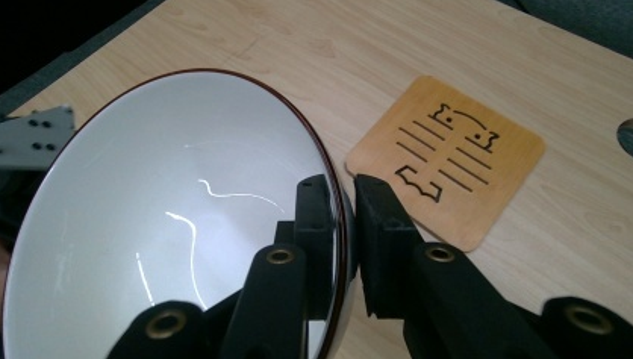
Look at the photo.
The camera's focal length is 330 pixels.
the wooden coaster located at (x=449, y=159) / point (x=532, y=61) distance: 160 mm.
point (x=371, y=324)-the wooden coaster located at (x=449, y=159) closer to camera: Point (x=371, y=324).
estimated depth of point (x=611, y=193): 290 mm.
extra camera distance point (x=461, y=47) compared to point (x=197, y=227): 199 mm.
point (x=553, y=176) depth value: 300 mm.
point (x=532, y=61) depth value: 354 mm.
